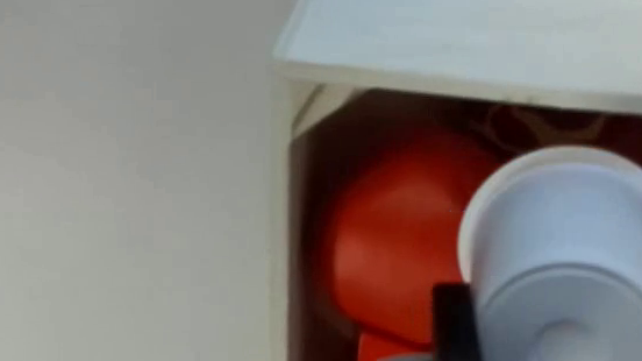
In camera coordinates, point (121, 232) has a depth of 28.1 centimetres.
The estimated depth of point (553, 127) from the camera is 22.1 centimetres.
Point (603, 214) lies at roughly 16.1 centimetres from the camera.
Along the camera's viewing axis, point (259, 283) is 28.5 centimetres out.
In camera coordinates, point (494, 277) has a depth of 15.7 centimetres.
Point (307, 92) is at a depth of 17.8 centimetres.
